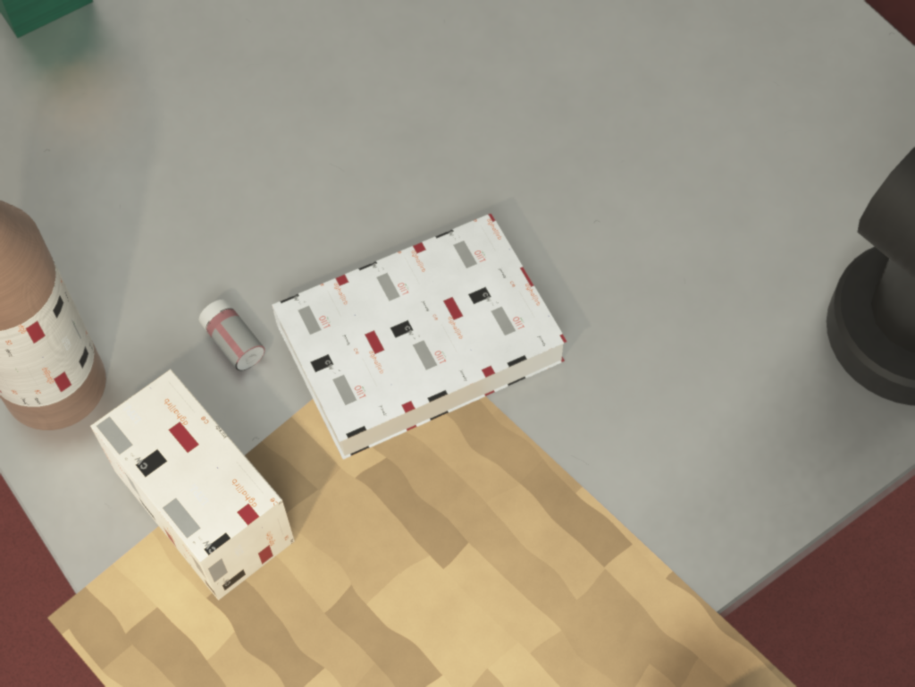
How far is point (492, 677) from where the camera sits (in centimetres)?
99.5

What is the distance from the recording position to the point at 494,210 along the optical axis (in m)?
1.17

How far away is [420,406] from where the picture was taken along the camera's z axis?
1.06 metres

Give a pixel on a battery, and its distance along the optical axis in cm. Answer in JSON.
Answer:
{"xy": [231, 335], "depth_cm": 109.1}

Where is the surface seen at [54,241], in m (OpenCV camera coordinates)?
(-0.315, -0.079, 1.160)

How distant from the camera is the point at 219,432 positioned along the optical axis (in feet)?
3.26

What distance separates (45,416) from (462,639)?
0.34m

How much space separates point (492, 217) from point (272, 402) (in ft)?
0.71

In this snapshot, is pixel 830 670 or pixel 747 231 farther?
pixel 830 670

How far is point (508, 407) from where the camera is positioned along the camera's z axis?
1.09 m

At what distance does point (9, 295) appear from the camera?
3.033 ft

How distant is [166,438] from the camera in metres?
0.99

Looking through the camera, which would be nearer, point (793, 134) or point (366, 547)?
point (366, 547)

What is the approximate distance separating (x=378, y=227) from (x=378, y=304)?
0.09 meters

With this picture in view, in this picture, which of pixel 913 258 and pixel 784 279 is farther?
pixel 784 279

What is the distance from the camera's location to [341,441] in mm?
1048

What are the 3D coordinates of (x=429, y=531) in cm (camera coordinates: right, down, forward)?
(-2.0, 13.2, 104.4)

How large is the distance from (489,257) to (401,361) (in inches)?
4.27

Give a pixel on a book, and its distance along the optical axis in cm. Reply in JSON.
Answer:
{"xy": [418, 335], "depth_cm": 108.2}
